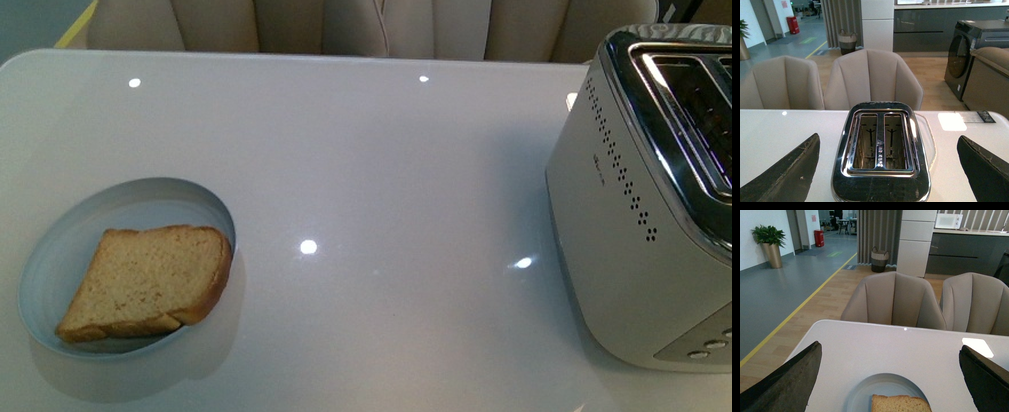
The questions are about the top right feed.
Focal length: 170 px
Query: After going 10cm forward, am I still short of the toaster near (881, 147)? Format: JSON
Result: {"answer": true}
